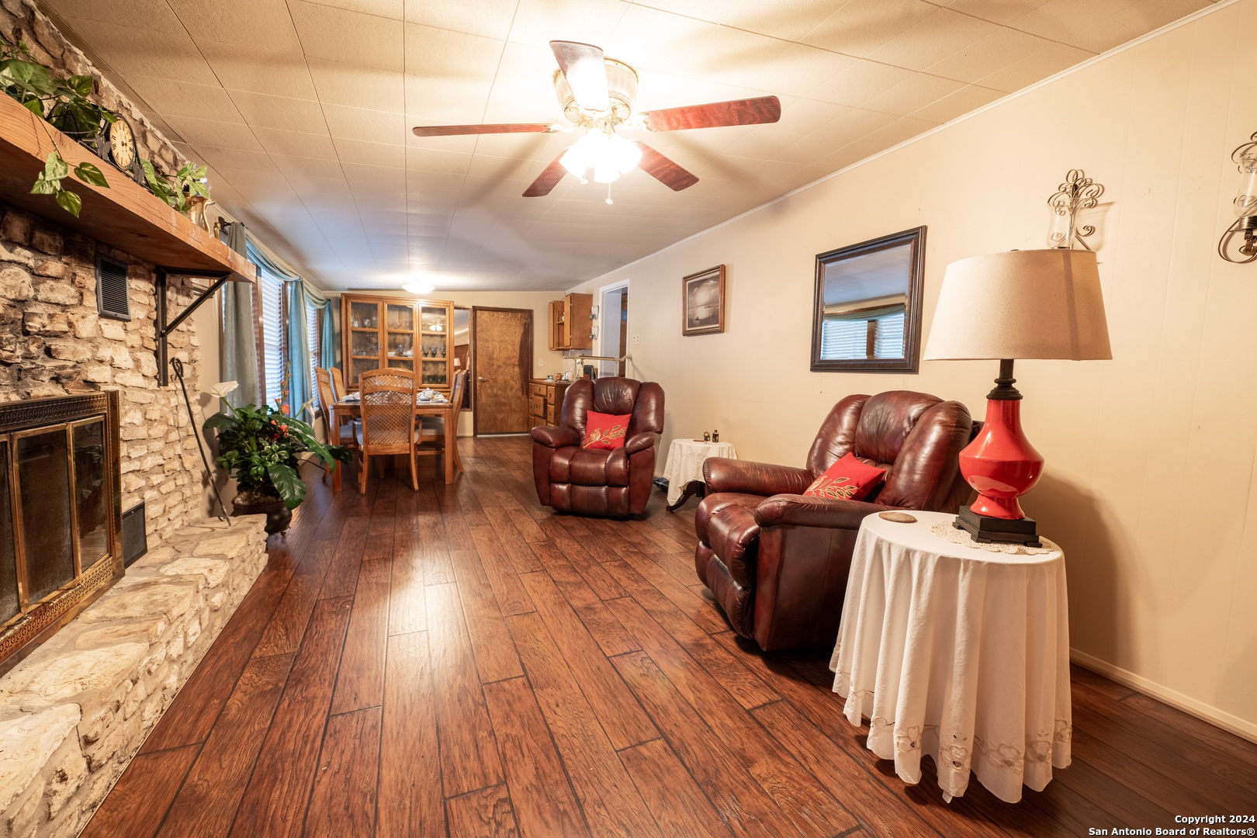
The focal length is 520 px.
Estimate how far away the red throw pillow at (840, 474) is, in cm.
221.7
